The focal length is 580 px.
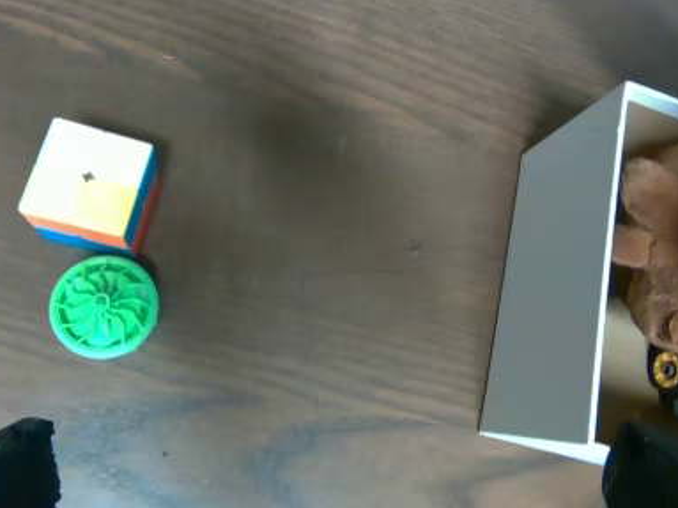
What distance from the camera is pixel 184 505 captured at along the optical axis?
29.4 centimetres

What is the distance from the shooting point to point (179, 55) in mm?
350

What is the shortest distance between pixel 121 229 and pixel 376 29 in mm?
225

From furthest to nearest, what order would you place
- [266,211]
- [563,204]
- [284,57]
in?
[284,57] > [266,211] > [563,204]

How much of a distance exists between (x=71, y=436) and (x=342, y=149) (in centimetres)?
22.2

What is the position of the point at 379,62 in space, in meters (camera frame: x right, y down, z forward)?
(0.027, -0.128, 0.383)

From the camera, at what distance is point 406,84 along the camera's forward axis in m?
0.385

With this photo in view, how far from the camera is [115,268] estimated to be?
11.32 inches

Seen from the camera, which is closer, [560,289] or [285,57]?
[560,289]

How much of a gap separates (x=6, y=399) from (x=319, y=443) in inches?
6.42

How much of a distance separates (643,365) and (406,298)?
0.165 m

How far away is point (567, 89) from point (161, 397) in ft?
1.126

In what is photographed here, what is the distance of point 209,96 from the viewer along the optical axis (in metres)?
0.348

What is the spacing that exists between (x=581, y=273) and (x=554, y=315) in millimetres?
27

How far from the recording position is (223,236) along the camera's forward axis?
13.01 inches

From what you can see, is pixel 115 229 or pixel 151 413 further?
pixel 151 413

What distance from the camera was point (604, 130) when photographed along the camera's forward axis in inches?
11.82

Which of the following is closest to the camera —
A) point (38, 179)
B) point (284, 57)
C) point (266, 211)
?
point (38, 179)

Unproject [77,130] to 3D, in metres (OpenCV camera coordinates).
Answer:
(-0.126, -0.060, 0.272)

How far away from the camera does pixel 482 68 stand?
0.403m

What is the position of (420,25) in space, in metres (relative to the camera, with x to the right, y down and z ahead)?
(0.056, -0.159, 0.398)

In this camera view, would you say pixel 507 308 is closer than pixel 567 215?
No

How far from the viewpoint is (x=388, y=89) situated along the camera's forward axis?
1.247 ft
